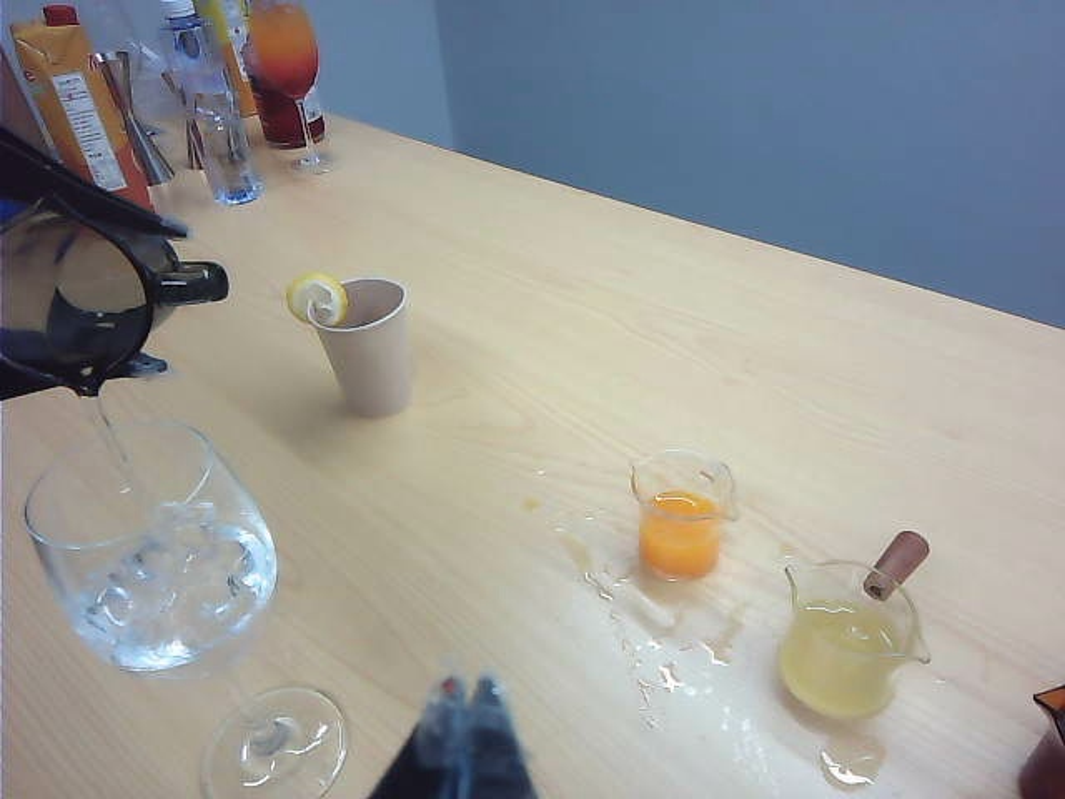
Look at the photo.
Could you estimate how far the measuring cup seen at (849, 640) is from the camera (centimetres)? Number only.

40.9

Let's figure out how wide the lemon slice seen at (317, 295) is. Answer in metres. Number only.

0.045

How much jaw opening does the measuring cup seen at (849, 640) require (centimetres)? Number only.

7.7

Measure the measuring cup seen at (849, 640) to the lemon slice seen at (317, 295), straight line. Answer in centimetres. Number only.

43.1

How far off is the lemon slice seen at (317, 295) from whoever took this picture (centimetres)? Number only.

57.9

